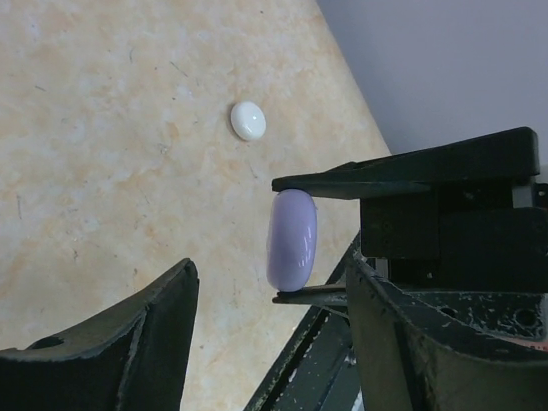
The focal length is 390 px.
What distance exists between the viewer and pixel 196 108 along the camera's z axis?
445mm

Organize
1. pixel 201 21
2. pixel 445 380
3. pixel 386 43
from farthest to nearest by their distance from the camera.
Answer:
pixel 386 43
pixel 201 21
pixel 445 380

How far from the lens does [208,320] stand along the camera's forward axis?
0.394 metres

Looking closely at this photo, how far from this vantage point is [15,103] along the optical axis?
0.311m

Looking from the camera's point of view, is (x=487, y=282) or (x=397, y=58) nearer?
(x=487, y=282)

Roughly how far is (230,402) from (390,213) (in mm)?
278

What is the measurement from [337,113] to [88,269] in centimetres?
47.5

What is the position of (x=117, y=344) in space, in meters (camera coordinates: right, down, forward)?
(-0.030, 0.026, 0.072)

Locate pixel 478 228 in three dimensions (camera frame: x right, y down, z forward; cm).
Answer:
(10.3, 1.2, 19.6)

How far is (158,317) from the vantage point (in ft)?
0.315

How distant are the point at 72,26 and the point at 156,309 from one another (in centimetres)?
36.2

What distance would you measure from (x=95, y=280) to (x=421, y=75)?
0.646 m

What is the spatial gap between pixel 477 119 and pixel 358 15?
0.285 meters

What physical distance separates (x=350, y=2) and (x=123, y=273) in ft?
2.053

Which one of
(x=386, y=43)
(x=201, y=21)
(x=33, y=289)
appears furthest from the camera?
(x=386, y=43)

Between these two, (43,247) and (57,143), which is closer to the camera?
(43,247)

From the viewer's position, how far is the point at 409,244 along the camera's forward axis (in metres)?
0.221

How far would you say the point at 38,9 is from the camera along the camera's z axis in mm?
341

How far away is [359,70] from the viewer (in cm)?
76.5

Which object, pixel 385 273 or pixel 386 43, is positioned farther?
pixel 386 43

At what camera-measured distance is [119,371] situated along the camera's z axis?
72mm

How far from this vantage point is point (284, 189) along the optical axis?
190 mm

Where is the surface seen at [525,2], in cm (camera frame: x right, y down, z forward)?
(37.3, -30.1, 58.8)
